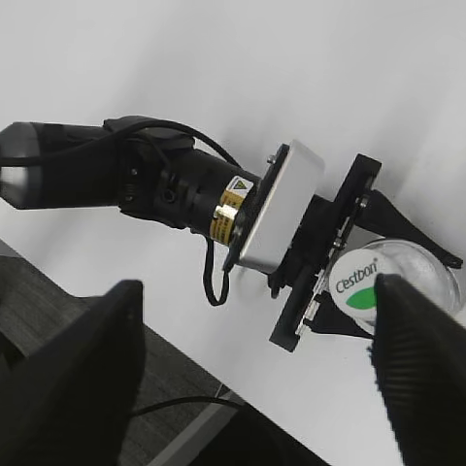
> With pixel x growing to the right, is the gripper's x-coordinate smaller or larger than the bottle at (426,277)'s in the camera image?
smaller
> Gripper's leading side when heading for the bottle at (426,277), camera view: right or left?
right
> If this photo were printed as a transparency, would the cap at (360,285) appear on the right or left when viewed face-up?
right
